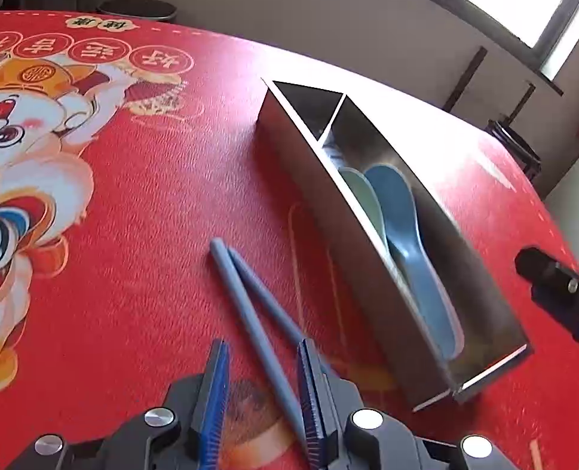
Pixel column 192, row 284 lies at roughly 186mm from the camera.
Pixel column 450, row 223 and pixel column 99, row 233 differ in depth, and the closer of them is pixel column 99, row 233.
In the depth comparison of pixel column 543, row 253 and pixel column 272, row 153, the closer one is pixel column 543, row 253.
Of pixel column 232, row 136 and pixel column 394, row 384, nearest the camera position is pixel column 394, row 384.
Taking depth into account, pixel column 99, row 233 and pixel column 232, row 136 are 146mm apart.
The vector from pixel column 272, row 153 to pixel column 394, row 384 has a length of 197mm.
